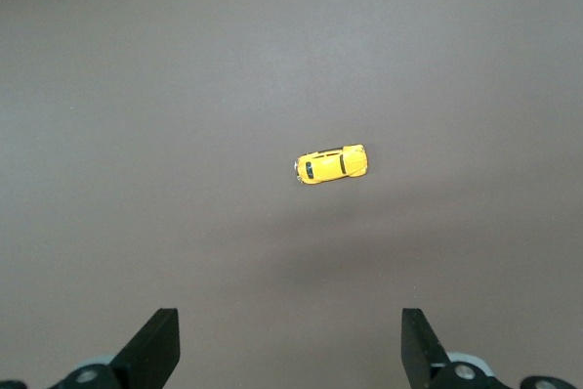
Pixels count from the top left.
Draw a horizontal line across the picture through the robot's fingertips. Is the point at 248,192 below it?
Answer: No.
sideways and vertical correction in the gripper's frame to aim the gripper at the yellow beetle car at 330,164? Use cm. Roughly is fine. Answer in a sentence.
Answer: The sideways and vertical offset from the gripper's axis to the yellow beetle car at 330,164 is 3 centimetres right and 4 centimetres up.
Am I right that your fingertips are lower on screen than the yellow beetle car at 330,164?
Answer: Yes.
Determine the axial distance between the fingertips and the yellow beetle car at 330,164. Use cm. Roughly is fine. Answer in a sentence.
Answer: To be level with the yellow beetle car at 330,164, the gripper must still advance 39 centimetres.
